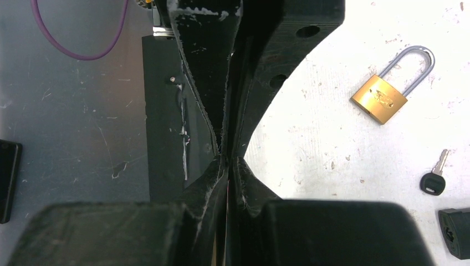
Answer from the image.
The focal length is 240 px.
Based on the photo, the length of the long-shackled brass padlock is estimated at 0.120 m.
The span of the long-shackled brass padlock from edge to edge is 0.047 m.
The direct distance between the key seen at (x=433, y=181) and the long-shackled brass padlock seen at (x=377, y=97) works out to 0.133 m.
